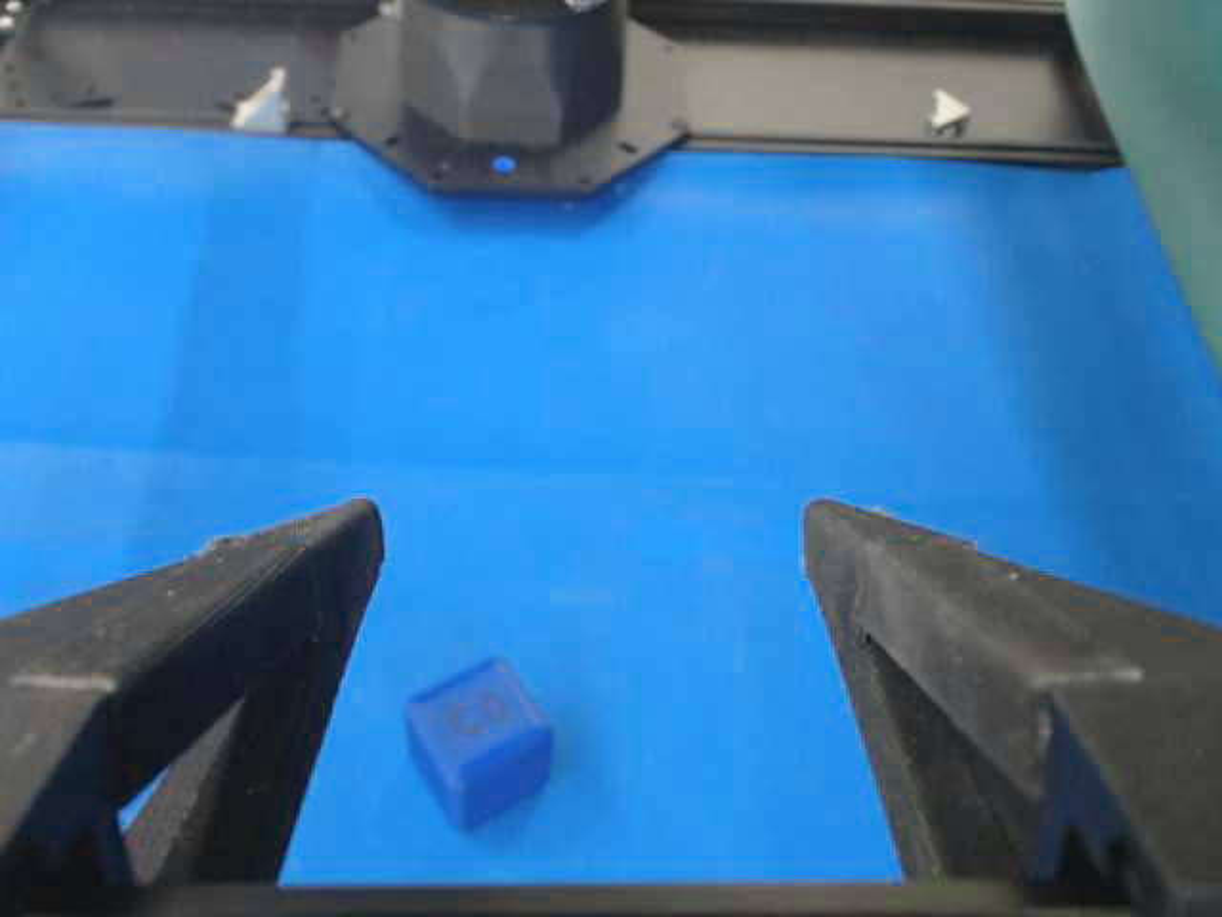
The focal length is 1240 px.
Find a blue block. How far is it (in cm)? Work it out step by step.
Pixel: (482, 736)
Edge pixels: (448, 680), (514, 801)
Size in pixels = sqrt((514 - 448)^2 + (801 - 680)^2) = 138 px
Physical size ≈ 4.9 cm
Depth = focal length * physical size / size in pixels = 1240 * 4.9 / 138 = 44.0 cm
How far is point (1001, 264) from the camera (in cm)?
65.8
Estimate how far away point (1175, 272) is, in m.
0.659
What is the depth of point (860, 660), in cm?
14.7
